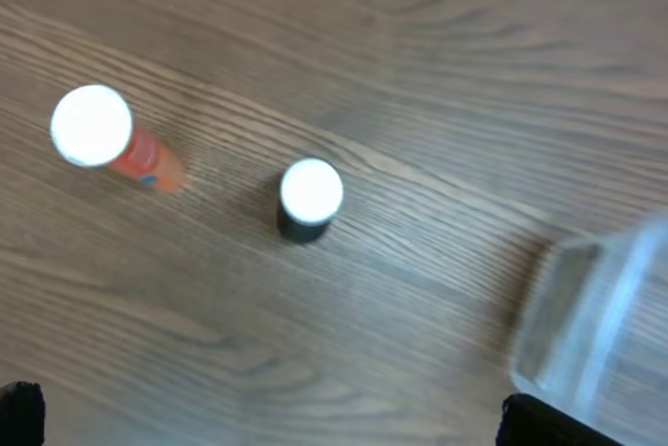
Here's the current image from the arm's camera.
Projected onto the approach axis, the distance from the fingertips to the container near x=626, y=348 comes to 19.1 cm.
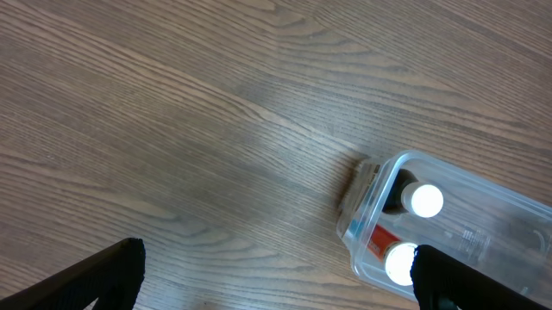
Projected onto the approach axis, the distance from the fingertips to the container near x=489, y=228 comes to 22.5 cm.
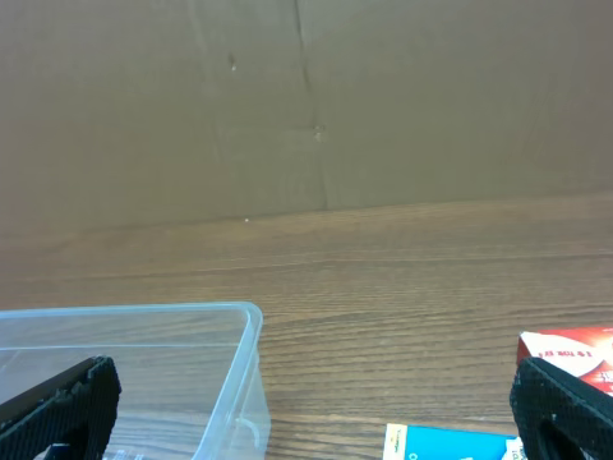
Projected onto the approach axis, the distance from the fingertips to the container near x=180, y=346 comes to 16.7 cm.
